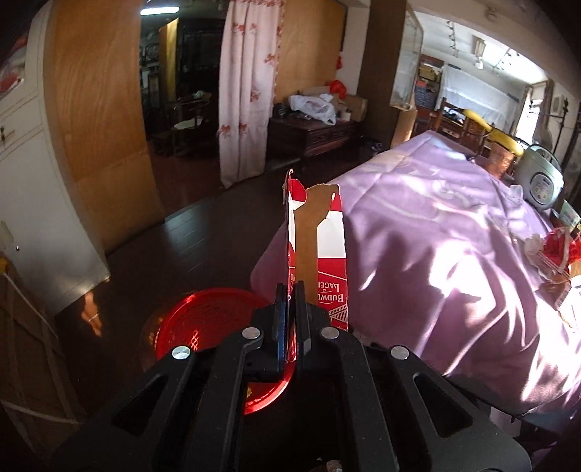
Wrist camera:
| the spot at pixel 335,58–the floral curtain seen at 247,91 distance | 134 cm |
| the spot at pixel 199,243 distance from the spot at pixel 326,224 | 125 cm |
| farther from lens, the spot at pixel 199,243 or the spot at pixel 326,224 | the spot at pixel 199,243 |
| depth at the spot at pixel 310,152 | 176 cm |
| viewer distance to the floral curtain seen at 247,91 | 142 cm |
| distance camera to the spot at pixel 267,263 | 31 cm |
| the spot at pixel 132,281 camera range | 94 cm |
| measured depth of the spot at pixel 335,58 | 193 cm |
